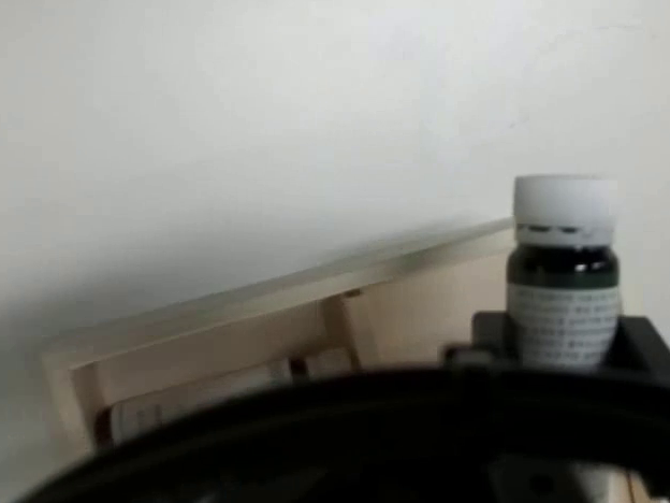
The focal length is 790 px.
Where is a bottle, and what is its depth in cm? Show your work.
Position in the image: (561, 266)
Edges: (507, 272), (618, 272)
Size in pixels = 618 − 507 = 111 px
Real size ≈ 2.2 cm
Depth = focal length × real size ÷ size in pixels = 790 × 2.2 ÷ 111 = 15.7 cm
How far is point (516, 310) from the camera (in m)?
0.157
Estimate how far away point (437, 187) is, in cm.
26.6
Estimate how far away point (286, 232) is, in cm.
25.9
